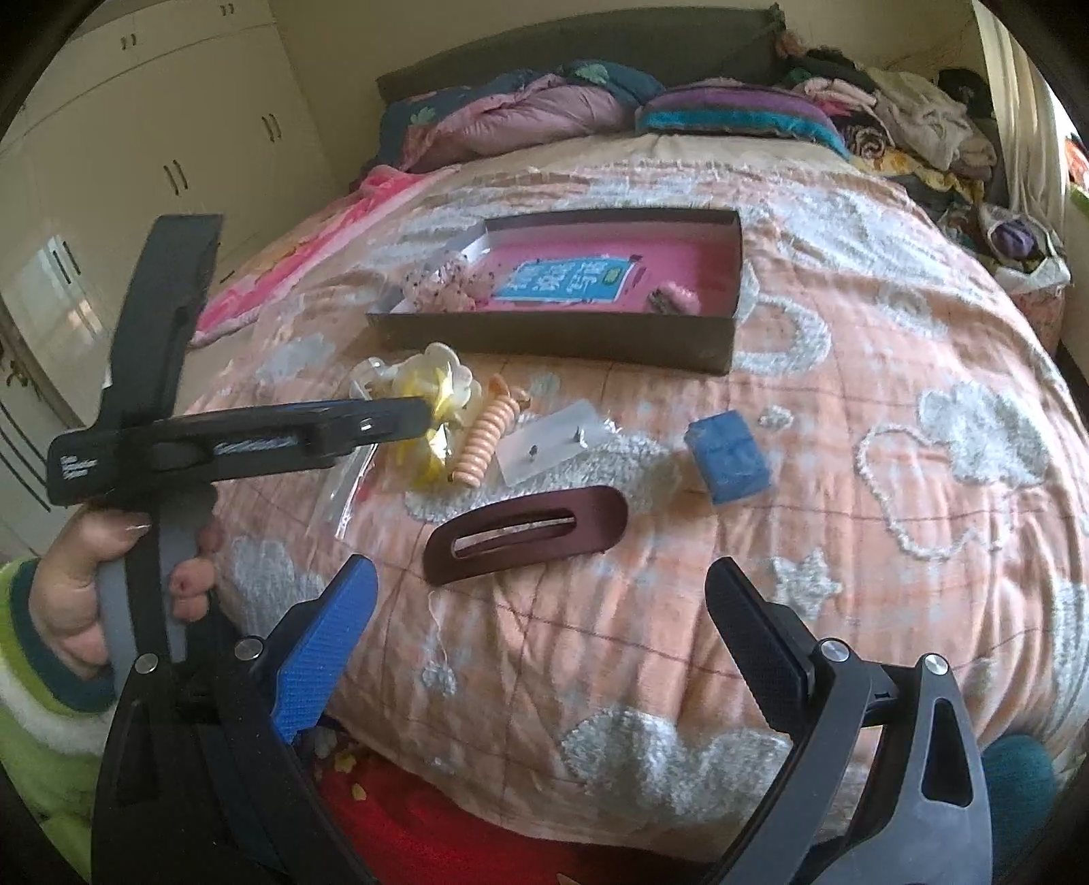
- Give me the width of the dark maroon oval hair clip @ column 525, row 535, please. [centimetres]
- 3.2 cm.
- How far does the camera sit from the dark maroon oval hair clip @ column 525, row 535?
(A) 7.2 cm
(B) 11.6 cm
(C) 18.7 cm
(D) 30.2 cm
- C
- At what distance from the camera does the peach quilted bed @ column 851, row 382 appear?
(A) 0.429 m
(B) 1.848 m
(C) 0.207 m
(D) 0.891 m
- C
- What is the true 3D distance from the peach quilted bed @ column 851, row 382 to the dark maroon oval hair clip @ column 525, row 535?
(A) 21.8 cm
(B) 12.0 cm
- A
